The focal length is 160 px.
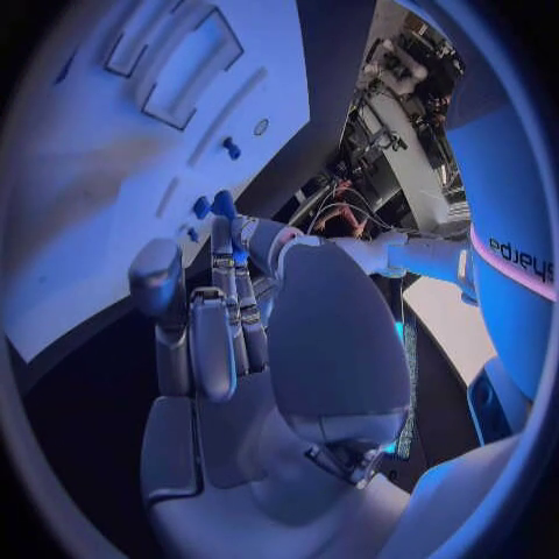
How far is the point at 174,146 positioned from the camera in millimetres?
106

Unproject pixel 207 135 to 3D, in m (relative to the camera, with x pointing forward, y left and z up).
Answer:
(0.126, 0.069, 0.117)

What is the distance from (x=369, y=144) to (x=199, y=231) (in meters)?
1.470

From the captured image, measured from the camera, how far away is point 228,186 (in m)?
0.235

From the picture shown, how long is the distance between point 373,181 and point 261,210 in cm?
119.6

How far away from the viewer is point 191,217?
21.9cm

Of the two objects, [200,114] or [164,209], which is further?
[164,209]

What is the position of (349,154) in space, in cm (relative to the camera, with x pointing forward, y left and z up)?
(48.7, -28.1, 38.0)

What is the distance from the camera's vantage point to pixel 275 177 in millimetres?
364

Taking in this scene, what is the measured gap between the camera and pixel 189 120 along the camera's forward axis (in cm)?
8.4

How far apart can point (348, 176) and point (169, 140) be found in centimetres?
63.3

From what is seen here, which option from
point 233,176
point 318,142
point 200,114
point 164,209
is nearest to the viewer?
point 200,114

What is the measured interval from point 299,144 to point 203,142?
0.797 feet

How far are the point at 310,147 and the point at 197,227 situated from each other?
0.313 meters

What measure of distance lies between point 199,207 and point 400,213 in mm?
3272

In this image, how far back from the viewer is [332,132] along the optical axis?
34.0 centimetres

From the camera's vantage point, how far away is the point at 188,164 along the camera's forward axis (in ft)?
0.450

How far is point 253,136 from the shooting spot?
0.569 feet

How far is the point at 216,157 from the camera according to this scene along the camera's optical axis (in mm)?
159

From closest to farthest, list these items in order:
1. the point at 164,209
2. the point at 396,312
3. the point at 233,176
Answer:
the point at 164,209
the point at 233,176
the point at 396,312

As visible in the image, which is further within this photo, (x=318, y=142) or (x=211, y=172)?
(x=318, y=142)

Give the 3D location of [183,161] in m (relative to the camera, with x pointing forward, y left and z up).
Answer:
(0.129, 0.096, 0.098)
